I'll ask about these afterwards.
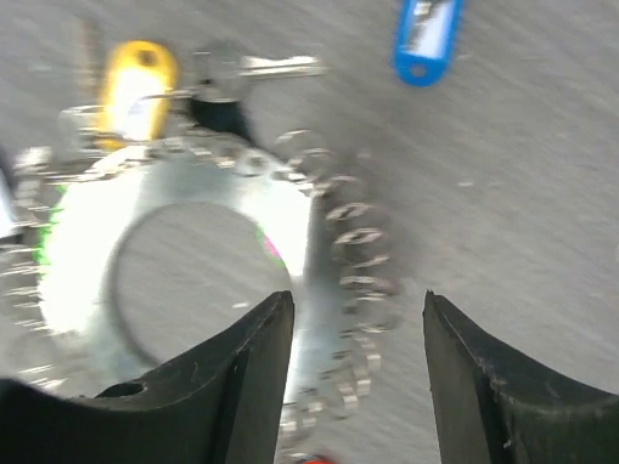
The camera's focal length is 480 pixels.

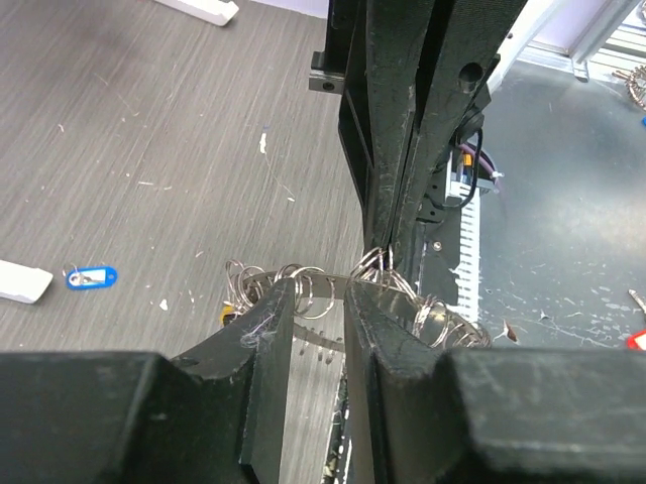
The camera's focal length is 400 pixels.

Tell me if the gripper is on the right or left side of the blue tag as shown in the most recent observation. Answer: right
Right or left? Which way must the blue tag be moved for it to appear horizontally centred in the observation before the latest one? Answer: left
